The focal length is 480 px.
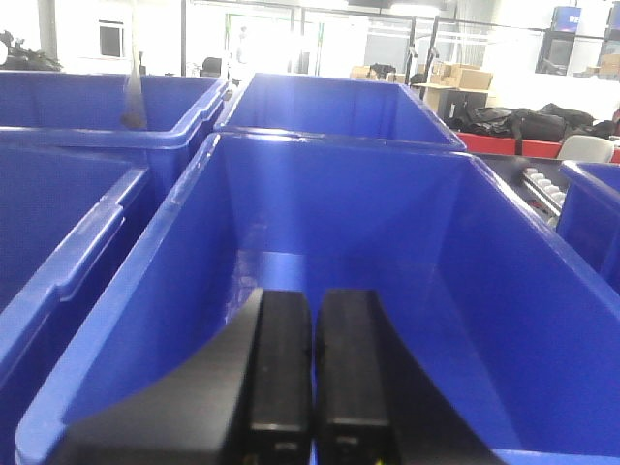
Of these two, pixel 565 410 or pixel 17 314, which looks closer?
pixel 17 314

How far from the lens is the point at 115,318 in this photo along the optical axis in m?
0.282

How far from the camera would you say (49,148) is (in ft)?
1.672

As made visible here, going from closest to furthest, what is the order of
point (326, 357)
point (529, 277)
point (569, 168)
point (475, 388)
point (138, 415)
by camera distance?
point (138, 415)
point (326, 357)
point (529, 277)
point (475, 388)
point (569, 168)

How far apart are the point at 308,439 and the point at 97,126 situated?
85.1 centimetres

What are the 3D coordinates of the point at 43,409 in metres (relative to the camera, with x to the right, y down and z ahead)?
(-0.117, 0.091, 0.221)

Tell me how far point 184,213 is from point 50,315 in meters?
0.149

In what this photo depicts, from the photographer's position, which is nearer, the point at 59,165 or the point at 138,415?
the point at 138,415

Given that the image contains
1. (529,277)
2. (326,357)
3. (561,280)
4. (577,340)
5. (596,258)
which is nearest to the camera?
(326,357)

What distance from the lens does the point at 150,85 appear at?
82.5 centimetres

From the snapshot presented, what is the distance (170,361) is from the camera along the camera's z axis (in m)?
0.407

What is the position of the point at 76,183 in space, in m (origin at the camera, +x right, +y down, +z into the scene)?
(-0.238, -0.030, 0.515)

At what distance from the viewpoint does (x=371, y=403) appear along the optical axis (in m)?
0.075

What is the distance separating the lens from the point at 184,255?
0.433 metres

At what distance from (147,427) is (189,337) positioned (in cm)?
43.0

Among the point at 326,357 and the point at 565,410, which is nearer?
the point at 326,357

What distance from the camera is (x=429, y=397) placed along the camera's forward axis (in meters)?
0.077

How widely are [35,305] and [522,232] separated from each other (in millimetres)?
413

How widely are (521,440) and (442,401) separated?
0.421m

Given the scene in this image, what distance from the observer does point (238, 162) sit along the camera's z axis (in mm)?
630

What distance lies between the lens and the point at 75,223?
53.0 cm

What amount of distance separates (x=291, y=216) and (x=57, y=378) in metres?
0.441

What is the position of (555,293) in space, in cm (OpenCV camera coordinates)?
(21.2, 6.7, 39.9)
